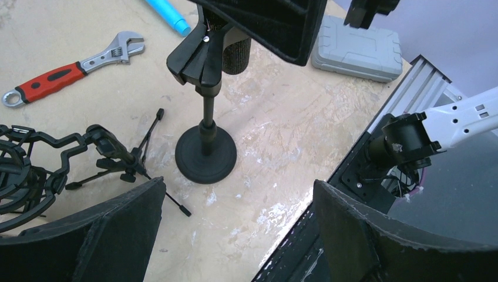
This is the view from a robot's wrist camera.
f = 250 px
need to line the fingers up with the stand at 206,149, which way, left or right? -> left
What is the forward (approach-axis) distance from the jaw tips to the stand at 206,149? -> 19 cm
